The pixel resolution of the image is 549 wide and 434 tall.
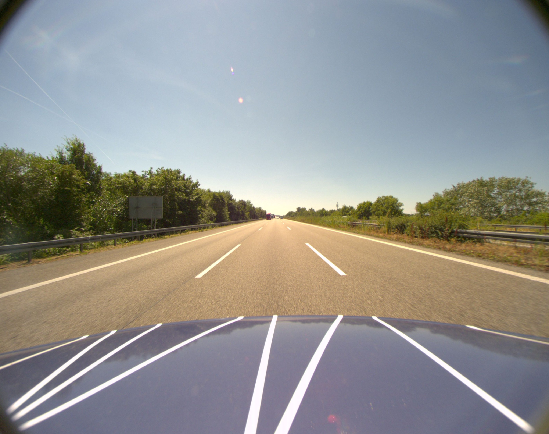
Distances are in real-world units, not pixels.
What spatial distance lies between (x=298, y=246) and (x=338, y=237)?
523 centimetres

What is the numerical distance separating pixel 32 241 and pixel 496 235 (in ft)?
72.0

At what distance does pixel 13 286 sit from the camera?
5174 mm

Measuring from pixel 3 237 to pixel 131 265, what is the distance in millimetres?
8441

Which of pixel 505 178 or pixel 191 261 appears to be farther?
pixel 505 178

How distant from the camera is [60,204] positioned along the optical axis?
1191 cm

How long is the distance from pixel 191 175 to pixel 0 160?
24620 millimetres

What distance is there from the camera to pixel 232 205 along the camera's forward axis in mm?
55947

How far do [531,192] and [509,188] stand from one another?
7.67ft

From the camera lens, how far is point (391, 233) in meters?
12.5

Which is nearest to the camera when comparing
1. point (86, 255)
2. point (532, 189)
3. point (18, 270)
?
point (18, 270)

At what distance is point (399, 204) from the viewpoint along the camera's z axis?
184ft

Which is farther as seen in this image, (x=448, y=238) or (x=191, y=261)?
(x=448, y=238)

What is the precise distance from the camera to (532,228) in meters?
19.6

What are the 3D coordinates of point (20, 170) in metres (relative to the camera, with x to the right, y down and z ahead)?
(-13.06, -2.50, 9.86)

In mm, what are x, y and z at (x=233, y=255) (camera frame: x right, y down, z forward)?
(-1843, 1588, 8496)

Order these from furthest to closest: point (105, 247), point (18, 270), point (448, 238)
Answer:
point (105, 247) → point (448, 238) → point (18, 270)

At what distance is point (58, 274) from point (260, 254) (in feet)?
21.9

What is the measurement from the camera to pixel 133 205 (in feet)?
57.1

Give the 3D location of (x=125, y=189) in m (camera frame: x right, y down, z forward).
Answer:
(-16.45, -3.26, 21.12)

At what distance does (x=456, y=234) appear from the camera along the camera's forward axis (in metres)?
7.89

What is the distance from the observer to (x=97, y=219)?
1442 cm

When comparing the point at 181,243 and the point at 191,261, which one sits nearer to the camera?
the point at 191,261
